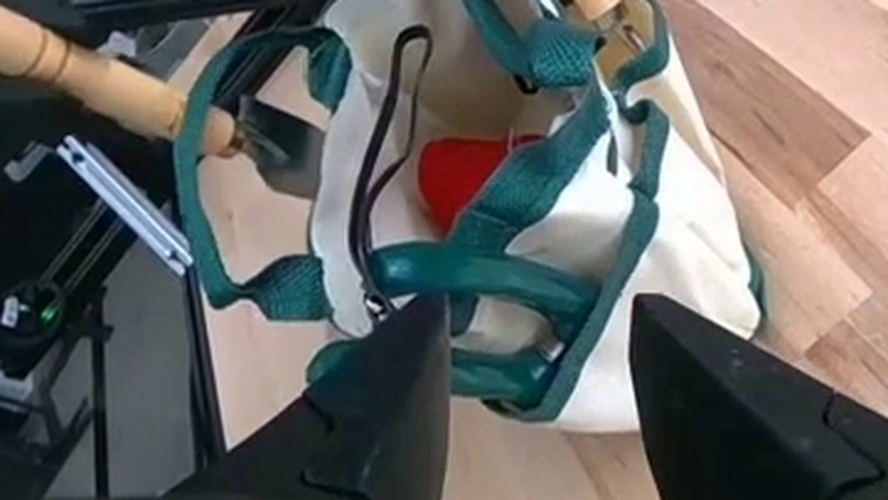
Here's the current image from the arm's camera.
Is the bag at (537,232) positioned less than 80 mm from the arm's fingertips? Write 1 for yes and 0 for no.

0

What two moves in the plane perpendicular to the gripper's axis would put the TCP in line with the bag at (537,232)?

7 mm right, 40 mm down

